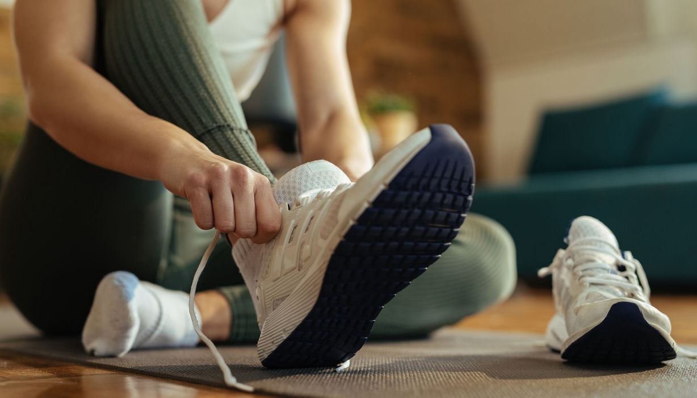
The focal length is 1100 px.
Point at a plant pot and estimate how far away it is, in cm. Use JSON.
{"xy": [394, 128], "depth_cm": 344.9}
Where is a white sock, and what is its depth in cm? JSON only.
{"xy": [137, 317], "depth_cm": 121.0}
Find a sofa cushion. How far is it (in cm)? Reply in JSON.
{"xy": [593, 135], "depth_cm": 350.4}
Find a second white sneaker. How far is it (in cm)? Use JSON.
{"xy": [604, 303], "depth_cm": 102.9}
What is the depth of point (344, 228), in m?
0.931
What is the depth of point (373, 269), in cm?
95.2
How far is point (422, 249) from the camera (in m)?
0.957
